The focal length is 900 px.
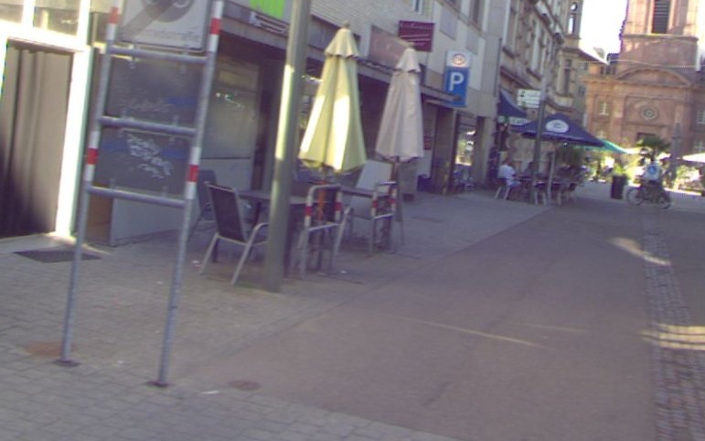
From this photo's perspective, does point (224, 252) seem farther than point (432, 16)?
No

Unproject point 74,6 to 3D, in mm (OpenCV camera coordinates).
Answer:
(-3045, -2248, 9670)

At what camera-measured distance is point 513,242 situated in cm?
1653

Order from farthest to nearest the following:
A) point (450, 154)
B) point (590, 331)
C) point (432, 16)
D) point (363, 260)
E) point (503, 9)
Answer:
point (503, 9), point (450, 154), point (432, 16), point (363, 260), point (590, 331)

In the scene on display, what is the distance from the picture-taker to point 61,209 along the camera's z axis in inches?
386

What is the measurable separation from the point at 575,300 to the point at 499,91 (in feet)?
80.8

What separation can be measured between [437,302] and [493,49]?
75.5ft

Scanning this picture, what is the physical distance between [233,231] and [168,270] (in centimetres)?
83

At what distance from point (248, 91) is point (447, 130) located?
1516 centimetres

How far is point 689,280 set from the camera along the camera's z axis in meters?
14.8

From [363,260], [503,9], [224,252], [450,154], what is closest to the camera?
[224,252]

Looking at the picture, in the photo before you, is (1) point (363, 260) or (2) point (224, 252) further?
(1) point (363, 260)

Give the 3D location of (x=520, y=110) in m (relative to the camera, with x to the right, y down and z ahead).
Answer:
(6.94, -4.42, 37.16)

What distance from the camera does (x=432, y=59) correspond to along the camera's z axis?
2360 cm

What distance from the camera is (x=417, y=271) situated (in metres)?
11.4

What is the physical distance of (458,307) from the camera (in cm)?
917

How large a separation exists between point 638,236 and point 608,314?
1320 centimetres

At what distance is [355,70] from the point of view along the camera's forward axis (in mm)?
9805

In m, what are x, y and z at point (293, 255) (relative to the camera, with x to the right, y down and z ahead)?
(-0.65, 0.36, 9.95)

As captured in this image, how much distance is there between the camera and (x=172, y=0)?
539 centimetres

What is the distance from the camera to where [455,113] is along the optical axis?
27.2 m

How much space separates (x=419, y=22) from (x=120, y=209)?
1300cm
